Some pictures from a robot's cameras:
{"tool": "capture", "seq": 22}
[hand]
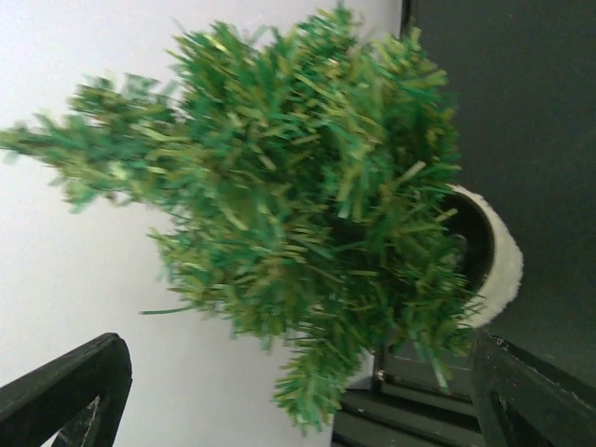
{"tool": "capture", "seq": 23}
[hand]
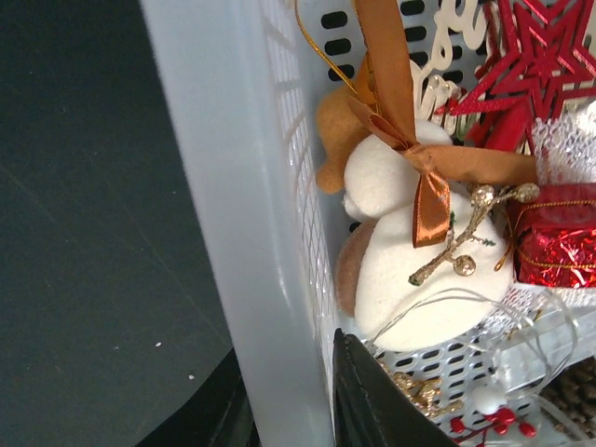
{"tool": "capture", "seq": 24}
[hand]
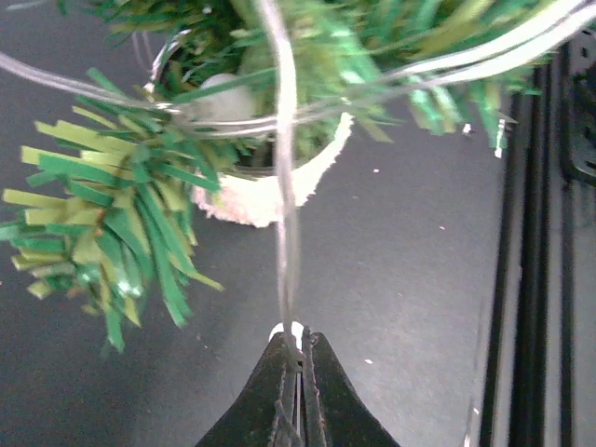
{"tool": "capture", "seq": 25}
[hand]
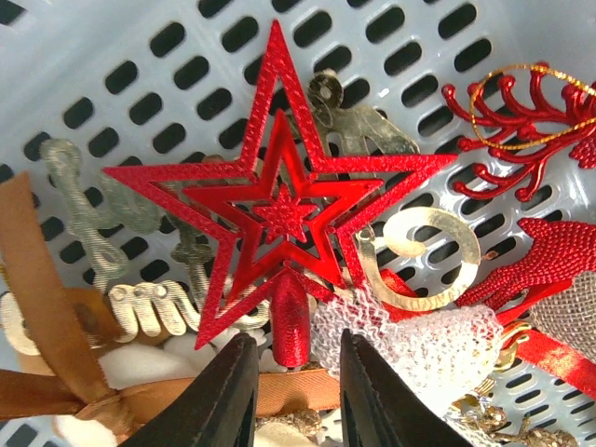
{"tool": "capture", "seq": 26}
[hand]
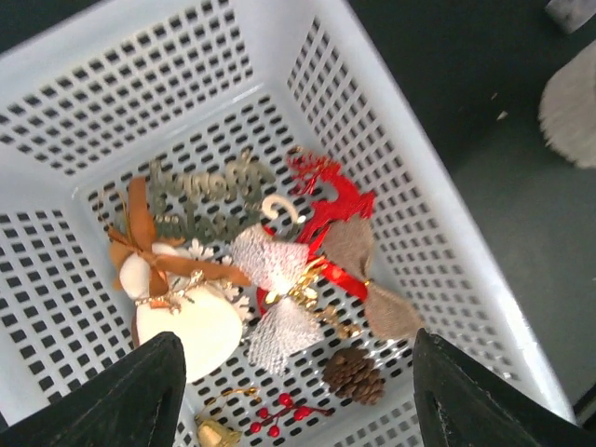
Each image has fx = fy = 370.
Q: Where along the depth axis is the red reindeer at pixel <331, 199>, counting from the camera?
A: 29.3 centimetres
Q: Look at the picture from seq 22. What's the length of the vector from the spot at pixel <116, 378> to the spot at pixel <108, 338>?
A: 1.0 centimetres
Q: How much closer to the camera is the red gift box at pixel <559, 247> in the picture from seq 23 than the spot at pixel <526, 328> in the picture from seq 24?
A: 10.1 centimetres
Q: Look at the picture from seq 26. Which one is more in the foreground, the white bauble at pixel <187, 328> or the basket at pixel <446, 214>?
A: the basket
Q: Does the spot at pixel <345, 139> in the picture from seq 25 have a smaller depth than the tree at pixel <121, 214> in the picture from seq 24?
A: nope
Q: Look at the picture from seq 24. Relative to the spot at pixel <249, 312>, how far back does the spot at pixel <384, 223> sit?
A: 4.0 centimetres
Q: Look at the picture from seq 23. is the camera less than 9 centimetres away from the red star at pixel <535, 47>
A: nope
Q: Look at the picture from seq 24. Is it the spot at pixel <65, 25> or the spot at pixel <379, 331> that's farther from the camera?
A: the spot at pixel <65, 25>
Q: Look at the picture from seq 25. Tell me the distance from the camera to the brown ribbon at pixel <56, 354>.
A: 9.8 centimetres
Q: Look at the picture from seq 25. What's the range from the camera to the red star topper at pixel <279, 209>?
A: 9.9 centimetres
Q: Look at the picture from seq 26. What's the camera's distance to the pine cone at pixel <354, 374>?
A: 26.5 centimetres
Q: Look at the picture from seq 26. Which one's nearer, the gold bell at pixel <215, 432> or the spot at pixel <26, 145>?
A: the spot at pixel <26, 145>
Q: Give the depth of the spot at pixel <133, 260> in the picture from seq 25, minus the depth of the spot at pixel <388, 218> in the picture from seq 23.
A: -2.5 centimetres
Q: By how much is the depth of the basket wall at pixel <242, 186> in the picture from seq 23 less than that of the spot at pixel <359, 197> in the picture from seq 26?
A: 20.3 centimetres
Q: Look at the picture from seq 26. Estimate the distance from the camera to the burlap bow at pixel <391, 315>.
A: 28.8 centimetres
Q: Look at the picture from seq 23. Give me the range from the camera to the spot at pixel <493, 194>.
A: 13.7 centimetres
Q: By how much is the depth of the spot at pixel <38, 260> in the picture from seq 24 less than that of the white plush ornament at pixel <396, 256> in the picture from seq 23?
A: 8.3 centimetres
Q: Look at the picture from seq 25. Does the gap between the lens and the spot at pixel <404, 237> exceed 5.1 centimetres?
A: yep
